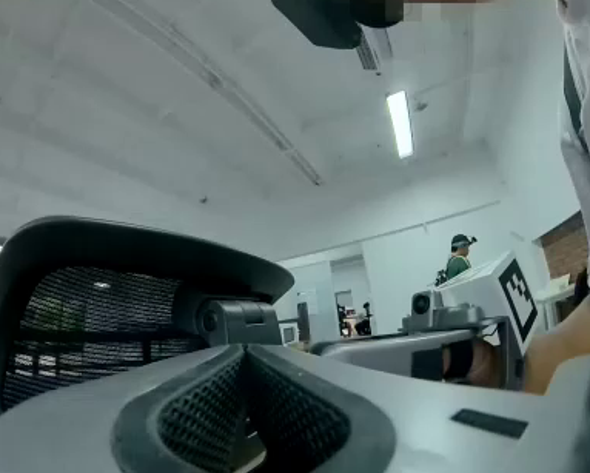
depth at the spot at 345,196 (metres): 5.23
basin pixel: not in the image
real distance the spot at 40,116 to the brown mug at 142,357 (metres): not in the image
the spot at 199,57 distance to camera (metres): 2.09
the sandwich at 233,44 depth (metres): no sandwich visible
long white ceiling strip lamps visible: 1
